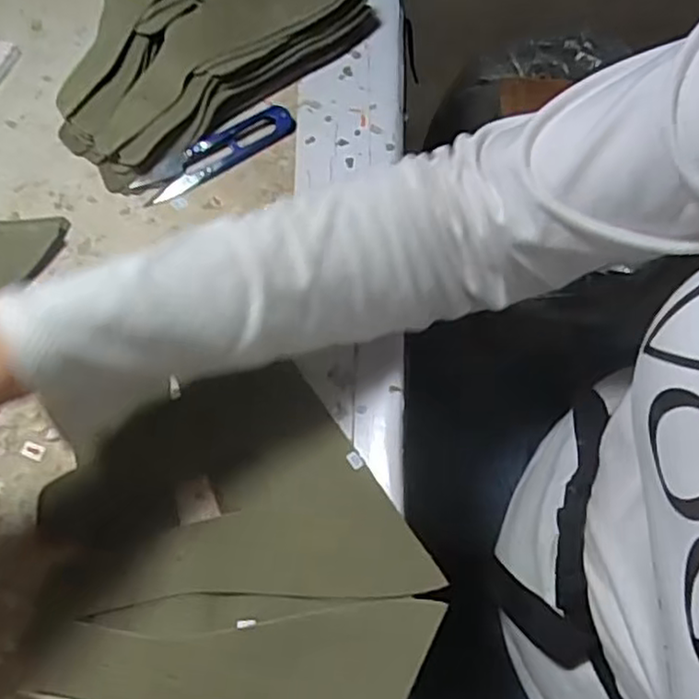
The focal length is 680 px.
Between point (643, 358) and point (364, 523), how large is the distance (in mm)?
155

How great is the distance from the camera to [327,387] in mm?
367

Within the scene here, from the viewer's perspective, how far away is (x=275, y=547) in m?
0.327

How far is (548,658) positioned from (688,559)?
191 millimetres

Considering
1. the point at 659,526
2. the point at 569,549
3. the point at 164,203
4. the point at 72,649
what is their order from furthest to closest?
the point at 164,203, the point at 569,549, the point at 72,649, the point at 659,526

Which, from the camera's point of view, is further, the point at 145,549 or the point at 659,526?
the point at 145,549

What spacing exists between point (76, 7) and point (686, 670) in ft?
1.768

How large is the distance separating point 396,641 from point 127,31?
39.0cm

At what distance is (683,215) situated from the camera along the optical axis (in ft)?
0.852

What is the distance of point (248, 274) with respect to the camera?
0.278 m

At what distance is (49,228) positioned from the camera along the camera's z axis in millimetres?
413

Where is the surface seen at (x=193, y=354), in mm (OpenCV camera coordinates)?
(-62, 2, 278)

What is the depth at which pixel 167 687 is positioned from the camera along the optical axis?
30.6 cm

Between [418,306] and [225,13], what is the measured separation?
242 mm

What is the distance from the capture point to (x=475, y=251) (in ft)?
1.069

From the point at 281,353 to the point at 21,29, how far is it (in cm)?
35.5

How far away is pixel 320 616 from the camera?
1.015 ft

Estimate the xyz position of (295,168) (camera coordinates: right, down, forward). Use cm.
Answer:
(-3.4, -11.4, 42.8)

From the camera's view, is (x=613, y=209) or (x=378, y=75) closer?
(x=613, y=209)

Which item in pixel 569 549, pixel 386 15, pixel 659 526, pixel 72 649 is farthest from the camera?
pixel 386 15

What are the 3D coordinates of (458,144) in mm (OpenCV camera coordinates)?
(54, -101, 328)

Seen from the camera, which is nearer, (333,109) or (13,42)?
(333,109)

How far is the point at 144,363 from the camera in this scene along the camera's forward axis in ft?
0.875
